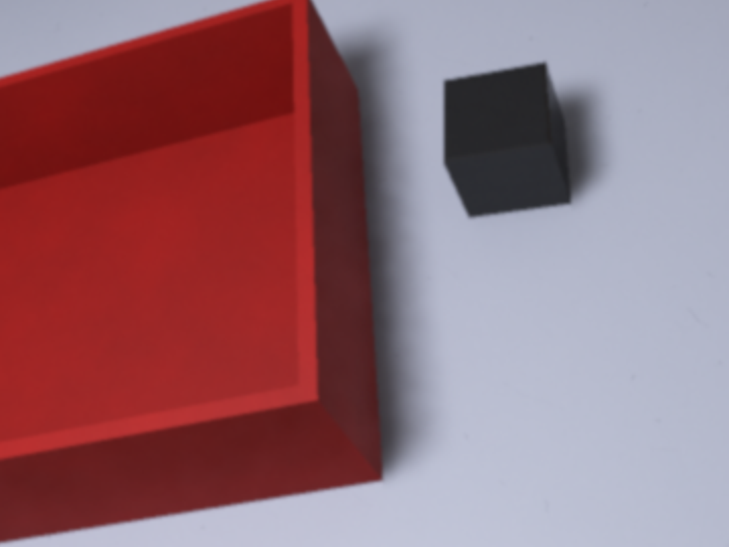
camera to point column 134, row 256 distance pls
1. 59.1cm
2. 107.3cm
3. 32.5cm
1
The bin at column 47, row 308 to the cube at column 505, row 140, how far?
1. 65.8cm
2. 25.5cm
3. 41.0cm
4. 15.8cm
2
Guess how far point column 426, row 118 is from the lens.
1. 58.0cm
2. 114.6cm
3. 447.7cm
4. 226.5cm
1
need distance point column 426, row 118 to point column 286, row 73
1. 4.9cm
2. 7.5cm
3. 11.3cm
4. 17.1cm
2
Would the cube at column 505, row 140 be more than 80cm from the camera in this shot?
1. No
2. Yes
1
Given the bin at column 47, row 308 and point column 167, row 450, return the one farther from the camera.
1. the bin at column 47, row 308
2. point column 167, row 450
1
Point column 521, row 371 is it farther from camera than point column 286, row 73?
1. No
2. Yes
1
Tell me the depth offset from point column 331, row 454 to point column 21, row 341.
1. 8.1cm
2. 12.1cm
2
